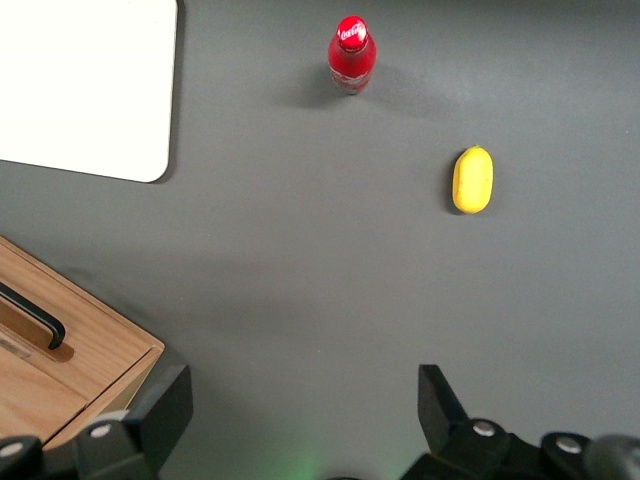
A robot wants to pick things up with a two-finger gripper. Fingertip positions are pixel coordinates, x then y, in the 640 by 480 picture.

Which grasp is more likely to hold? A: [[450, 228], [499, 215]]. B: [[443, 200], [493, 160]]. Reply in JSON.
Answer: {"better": "B", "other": "misses"}

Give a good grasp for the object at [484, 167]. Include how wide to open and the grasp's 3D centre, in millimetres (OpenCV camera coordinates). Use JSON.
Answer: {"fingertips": [[444, 178], [494, 179]], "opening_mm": 66, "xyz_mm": [193, -82, 514]}

